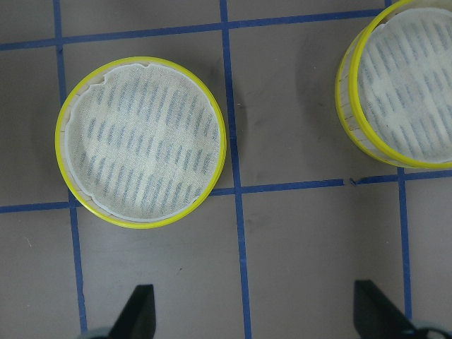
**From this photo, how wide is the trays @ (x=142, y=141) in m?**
The trays @ (x=142, y=141) measures 0.217 meters across.

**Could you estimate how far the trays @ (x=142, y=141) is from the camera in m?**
The camera sees the trays @ (x=142, y=141) at a depth of 0.444 meters.

